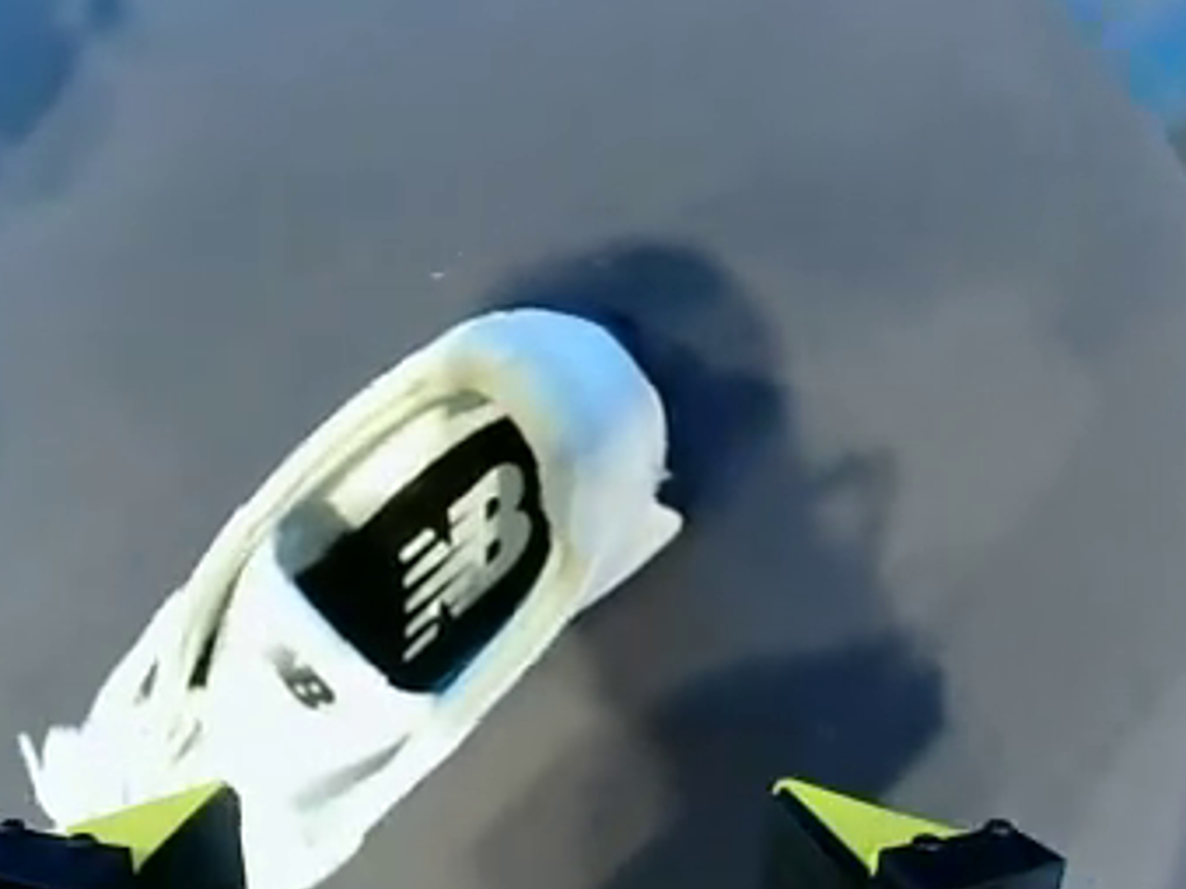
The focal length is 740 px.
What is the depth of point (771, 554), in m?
0.24
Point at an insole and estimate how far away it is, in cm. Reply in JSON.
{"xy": [425, 582], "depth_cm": 20.5}
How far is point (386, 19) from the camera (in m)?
0.24
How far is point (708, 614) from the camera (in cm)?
24.3
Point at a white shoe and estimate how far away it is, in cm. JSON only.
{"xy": [470, 498], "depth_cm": 20.3}
